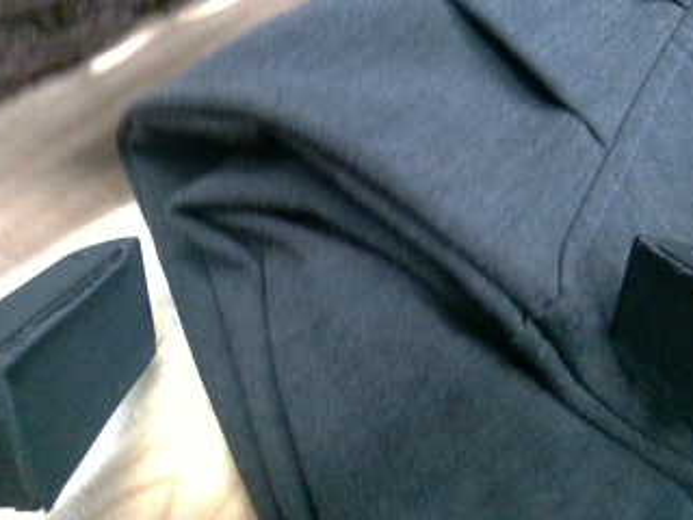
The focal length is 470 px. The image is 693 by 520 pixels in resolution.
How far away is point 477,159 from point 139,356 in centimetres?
7.9

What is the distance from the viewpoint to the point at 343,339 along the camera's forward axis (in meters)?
0.091

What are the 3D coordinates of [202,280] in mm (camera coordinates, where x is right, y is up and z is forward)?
(-28, -4, 93)

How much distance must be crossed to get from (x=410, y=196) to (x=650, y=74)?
82mm

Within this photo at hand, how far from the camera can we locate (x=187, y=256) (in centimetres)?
9.4

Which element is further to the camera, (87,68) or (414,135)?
(87,68)

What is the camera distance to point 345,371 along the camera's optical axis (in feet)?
0.293

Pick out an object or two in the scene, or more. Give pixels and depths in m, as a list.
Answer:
- cloth (414,326): 0.093 m

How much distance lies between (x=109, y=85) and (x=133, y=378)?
0.254 ft

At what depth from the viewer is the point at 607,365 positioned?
0.306 ft

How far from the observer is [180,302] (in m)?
0.092

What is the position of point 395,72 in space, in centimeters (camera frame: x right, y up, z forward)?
(1.0, 3.9, 9.8)

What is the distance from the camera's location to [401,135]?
0.094 meters

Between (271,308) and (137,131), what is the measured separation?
44mm

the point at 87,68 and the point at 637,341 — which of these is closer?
the point at 637,341

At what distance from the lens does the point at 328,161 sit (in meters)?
0.091

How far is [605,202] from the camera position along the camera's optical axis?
0.103 m
